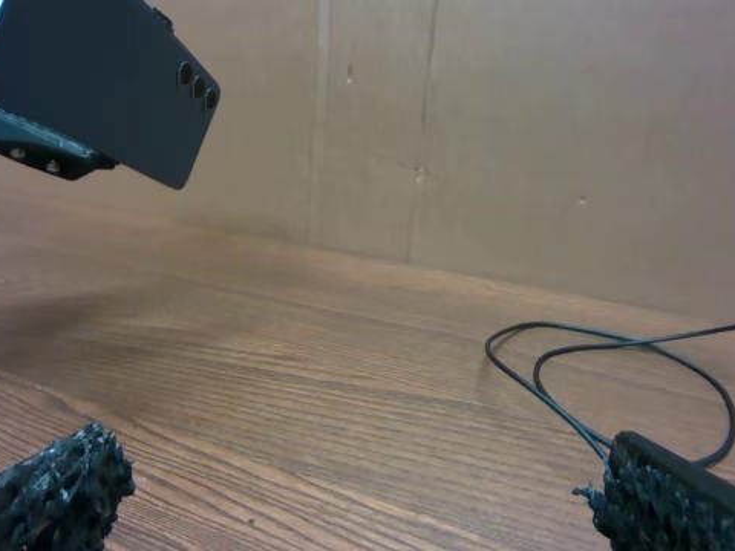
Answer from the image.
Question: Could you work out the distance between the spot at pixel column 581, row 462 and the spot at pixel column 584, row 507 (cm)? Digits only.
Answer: 4.1

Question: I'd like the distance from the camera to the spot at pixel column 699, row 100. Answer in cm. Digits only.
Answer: 49.4

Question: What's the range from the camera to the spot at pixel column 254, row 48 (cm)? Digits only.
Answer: 63.1

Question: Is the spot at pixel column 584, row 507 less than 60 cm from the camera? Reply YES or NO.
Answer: YES

